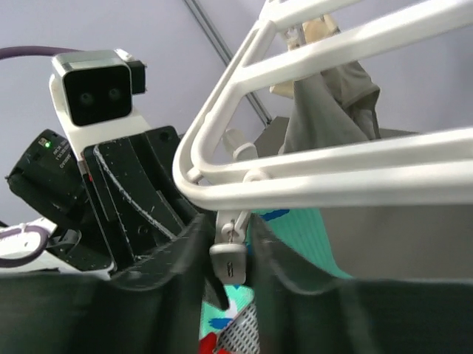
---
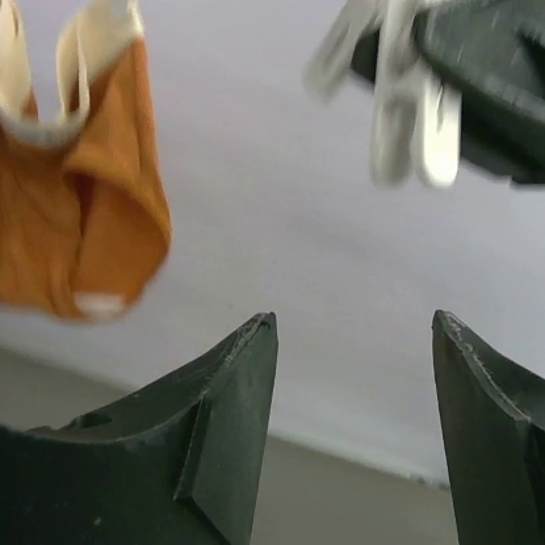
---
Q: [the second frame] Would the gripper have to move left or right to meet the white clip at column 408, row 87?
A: Right
